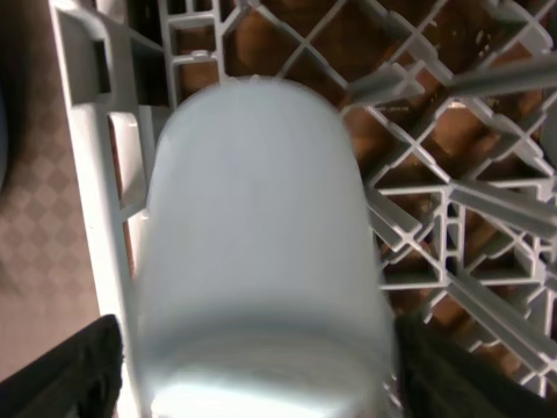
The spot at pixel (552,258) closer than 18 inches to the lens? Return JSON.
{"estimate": true}
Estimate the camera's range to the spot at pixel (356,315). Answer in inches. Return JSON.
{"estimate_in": 3.1}
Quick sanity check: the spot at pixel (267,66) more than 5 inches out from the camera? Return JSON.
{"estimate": true}
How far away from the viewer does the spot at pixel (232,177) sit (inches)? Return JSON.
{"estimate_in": 3.6}
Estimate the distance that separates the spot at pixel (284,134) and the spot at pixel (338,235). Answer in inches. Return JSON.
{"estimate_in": 1.3}
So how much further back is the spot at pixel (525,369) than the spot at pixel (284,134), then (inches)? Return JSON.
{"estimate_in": 5.1}
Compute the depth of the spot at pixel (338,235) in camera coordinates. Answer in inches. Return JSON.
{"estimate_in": 3.5}
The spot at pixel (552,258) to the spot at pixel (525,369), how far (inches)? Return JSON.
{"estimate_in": 2.8}
